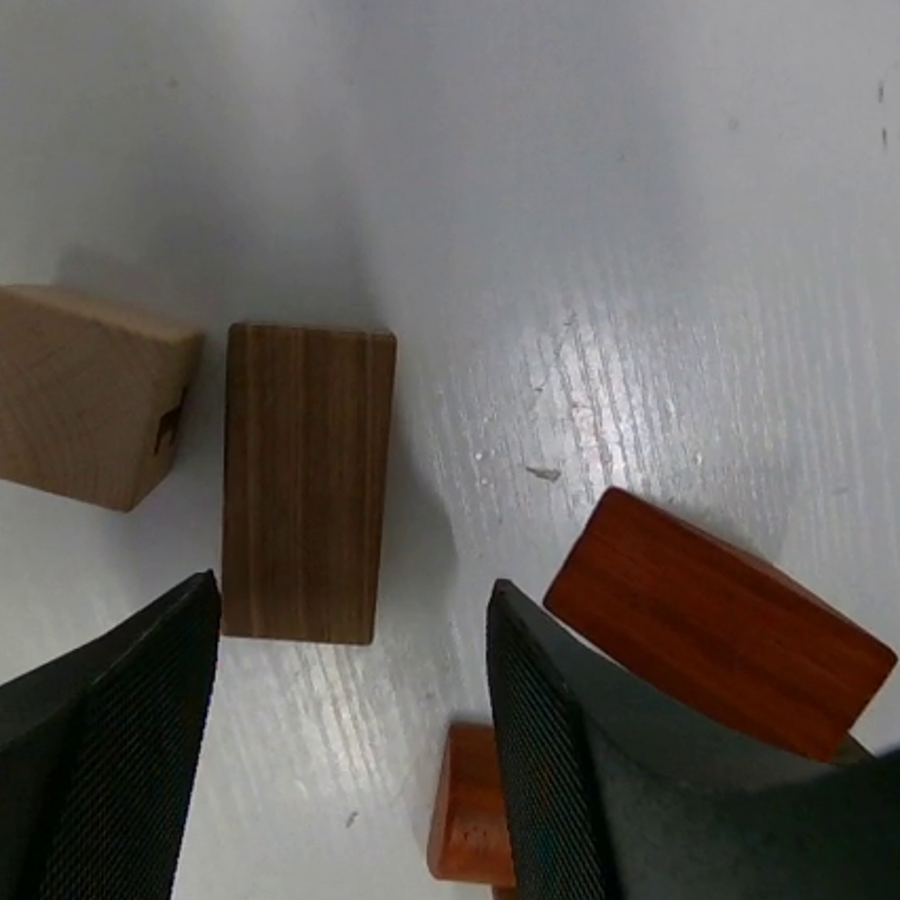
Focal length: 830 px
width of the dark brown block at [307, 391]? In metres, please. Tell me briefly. The physical width of the dark brown block at [307, 391] comes out to 0.029 metres.
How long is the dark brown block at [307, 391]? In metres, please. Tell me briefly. The physical length of the dark brown block at [307, 391] comes to roughly 0.058 metres.
